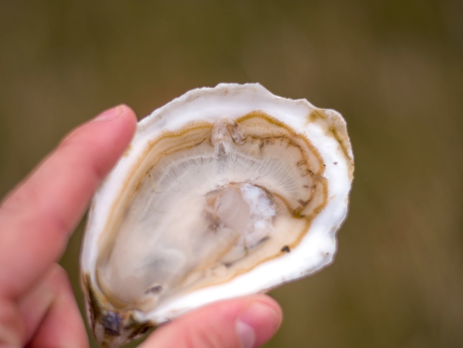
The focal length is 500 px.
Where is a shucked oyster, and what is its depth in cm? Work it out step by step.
Location: (213, 206)
Edges: (86, 295), (341, 116)
Size in pixels = √((341 - 86)² + (295 - 116)²) = 312 px
Physical size ≈ 8.8 cm
Distance from the camera = focal length × physical size / size in pixels = 500 × 8.8 / 312 = 14.1 cm
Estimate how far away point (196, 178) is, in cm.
14.6
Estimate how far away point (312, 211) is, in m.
0.141
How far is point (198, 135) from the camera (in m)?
0.143
